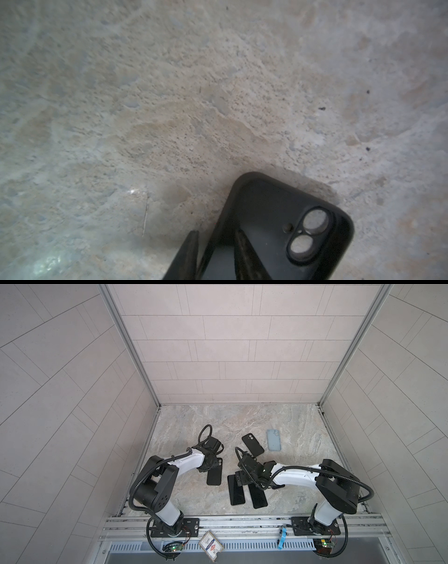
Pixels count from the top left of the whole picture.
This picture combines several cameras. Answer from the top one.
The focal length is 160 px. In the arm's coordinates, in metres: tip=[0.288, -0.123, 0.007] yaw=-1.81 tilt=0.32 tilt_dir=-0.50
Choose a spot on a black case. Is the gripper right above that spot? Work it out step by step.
Black case: pixel (266, 208)
Going straight down, the gripper lands at: (214, 237)
Error right in the image ≈ 0.032 m
Error up in the image ≈ 0.018 m
Image right, in the arm's axes = (cos(yaw), sin(yaw)) = (cos(-1.81), sin(-1.81)) = (-0.237, -0.972)
Image up, in the arm's axes = (-sin(yaw), cos(yaw)) = (0.972, -0.237)
Move = error right × image right + error up × image up = 0.032 × (-0.237, -0.972) + 0.018 × (0.972, -0.237) = (0.010, -0.035) m
Goal = tip + move = (0.288, -0.123) + (0.010, -0.035) = (0.298, -0.158) m
Distance to move = √(0.010² + (-0.035)²) = 0.036 m
Lined up (within 0.02 m)? 0.036 ≥ 0.02, so no
